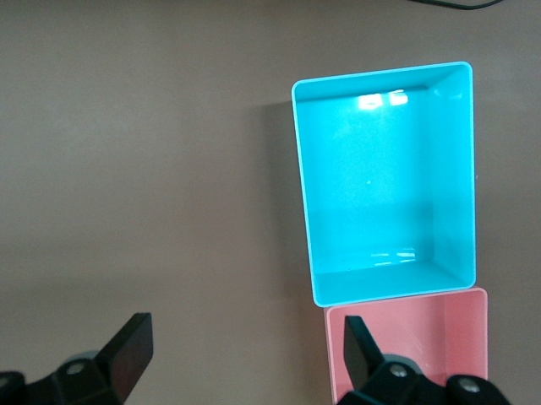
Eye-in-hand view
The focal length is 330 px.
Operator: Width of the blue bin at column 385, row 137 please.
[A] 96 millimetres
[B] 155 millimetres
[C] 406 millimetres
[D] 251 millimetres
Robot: D
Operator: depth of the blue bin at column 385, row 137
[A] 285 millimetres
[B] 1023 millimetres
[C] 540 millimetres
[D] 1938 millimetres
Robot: C
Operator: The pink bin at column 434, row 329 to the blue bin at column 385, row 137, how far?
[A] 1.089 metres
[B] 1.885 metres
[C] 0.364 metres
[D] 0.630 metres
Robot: C
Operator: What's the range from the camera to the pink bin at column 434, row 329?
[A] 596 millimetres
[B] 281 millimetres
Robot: A
